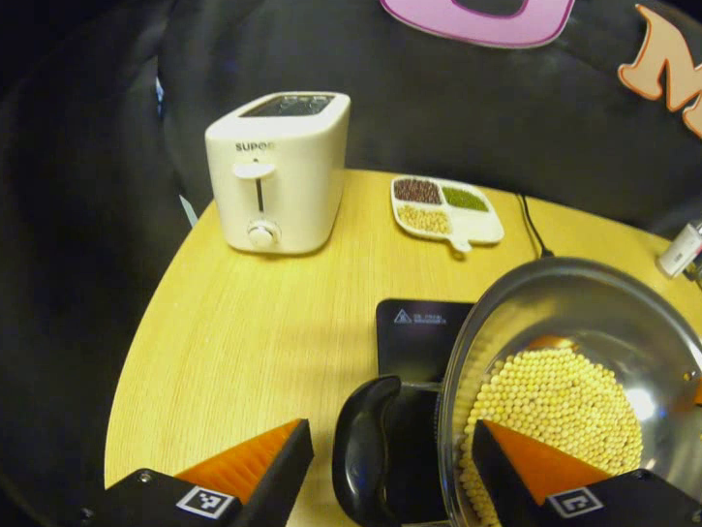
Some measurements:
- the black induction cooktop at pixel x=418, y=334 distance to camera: 209 mm
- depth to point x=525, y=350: 192 mm
